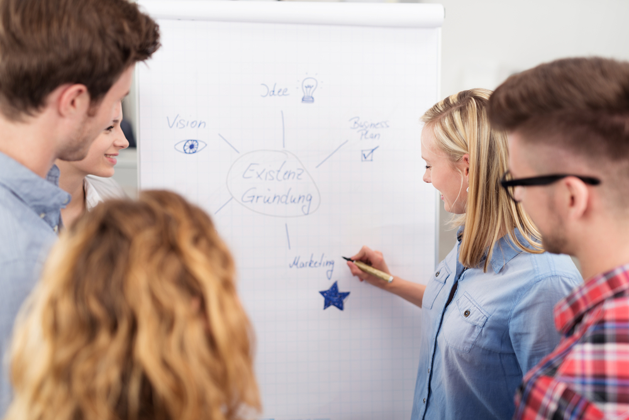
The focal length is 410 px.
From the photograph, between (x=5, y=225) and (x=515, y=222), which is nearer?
(x=5, y=225)

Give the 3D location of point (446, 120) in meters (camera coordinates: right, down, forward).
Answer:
(0.34, -0.23, 1.07)

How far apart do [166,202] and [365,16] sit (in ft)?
3.10

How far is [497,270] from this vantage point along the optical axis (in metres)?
0.99

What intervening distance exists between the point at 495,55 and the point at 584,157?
48.5 inches

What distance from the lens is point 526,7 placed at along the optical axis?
1659 millimetres

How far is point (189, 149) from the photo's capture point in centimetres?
125

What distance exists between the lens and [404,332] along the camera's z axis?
1344 millimetres

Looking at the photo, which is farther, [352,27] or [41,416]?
[352,27]

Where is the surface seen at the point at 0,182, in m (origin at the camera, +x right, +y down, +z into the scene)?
(-0.53, -0.05, 0.70)

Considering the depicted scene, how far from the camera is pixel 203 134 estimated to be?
125 cm

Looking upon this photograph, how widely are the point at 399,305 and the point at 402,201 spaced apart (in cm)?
34

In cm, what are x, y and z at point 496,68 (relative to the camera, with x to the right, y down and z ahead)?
(75, -58, 169)

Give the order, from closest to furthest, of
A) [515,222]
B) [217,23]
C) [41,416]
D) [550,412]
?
[41,416] → [550,412] → [515,222] → [217,23]

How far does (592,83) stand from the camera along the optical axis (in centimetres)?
61

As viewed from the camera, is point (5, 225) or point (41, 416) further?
point (5, 225)

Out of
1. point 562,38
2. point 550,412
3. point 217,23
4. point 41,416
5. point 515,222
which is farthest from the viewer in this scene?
point 562,38

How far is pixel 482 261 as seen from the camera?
1038 mm

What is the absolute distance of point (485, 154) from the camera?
0.99 m

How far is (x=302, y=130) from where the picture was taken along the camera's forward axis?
127 cm

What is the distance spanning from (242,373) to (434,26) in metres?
1.16

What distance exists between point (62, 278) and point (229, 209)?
0.77 metres

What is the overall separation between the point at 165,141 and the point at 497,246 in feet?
3.19
